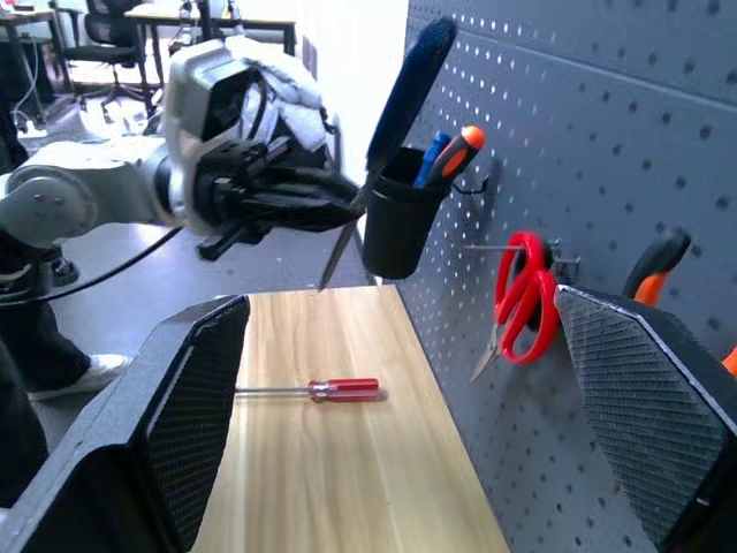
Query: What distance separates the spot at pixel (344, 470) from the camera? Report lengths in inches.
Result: I'd estimate 18.3 inches.
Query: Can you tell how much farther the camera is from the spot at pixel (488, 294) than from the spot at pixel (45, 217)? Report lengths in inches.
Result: 3.7 inches farther.
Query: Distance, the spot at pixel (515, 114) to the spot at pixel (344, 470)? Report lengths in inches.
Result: roughly 14.6 inches
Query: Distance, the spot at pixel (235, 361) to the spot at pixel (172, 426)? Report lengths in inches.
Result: Around 1.2 inches, point to point.
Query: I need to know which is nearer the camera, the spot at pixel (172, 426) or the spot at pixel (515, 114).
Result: It looks like the spot at pixel (172, 426) is nearer.
